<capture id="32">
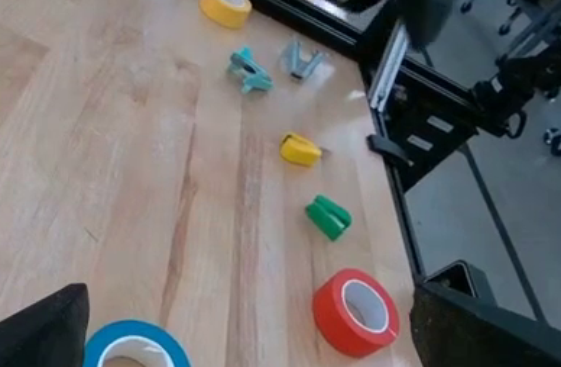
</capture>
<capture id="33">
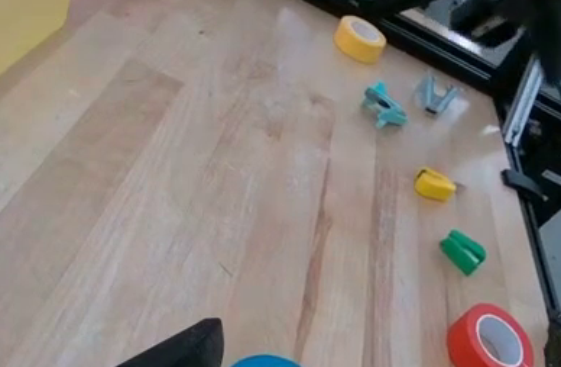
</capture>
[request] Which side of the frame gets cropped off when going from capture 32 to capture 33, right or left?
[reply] right
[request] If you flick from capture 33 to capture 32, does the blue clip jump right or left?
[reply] left
